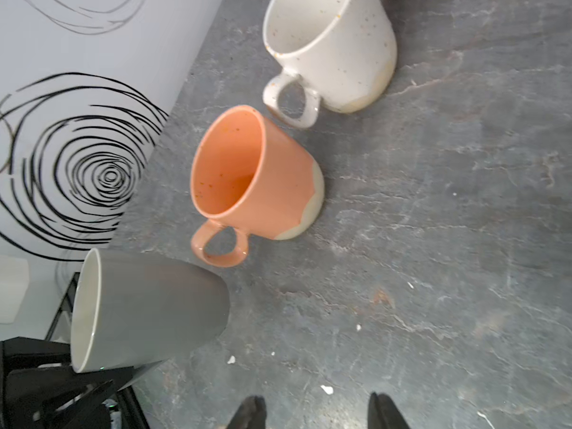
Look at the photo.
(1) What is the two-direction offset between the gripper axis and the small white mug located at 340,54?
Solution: Right by 2.2 cm, up by 9.0 cm
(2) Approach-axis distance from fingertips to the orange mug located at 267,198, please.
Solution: 16.4 cm
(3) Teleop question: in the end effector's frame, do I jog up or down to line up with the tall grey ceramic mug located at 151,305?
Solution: Down
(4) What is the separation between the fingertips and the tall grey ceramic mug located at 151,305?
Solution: 18.0 cm
